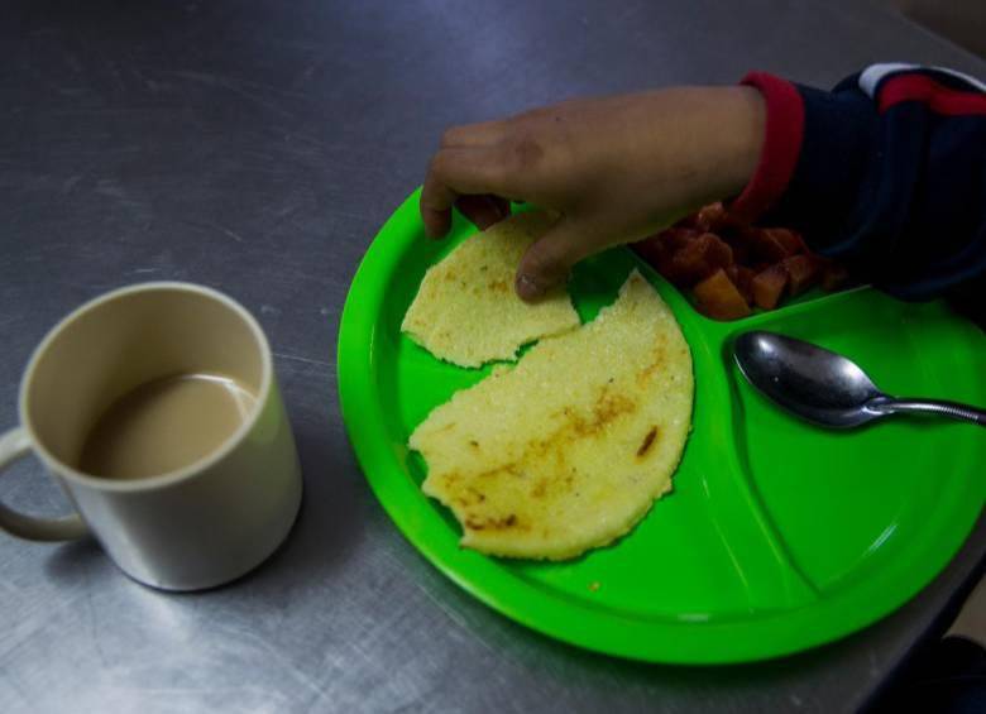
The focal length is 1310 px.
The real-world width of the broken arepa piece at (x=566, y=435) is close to 68 mm.
